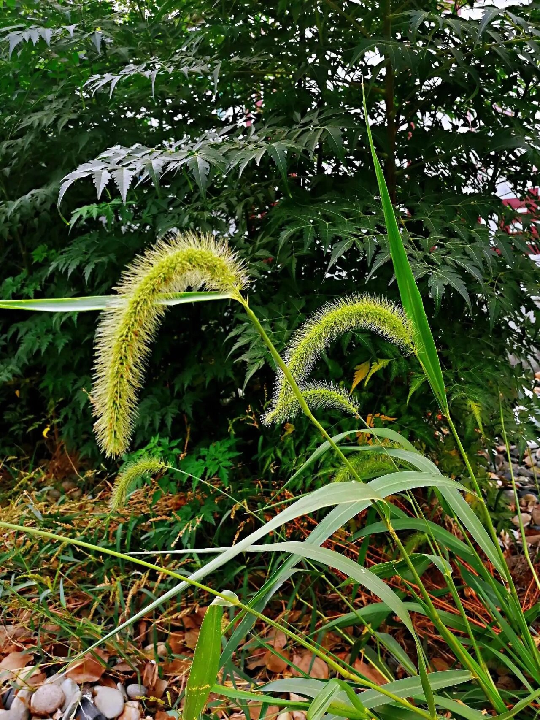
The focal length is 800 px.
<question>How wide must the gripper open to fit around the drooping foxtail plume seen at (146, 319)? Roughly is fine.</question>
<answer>0.03m</answer>
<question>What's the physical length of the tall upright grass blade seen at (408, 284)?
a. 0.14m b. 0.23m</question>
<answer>b. 0.23m</answer>
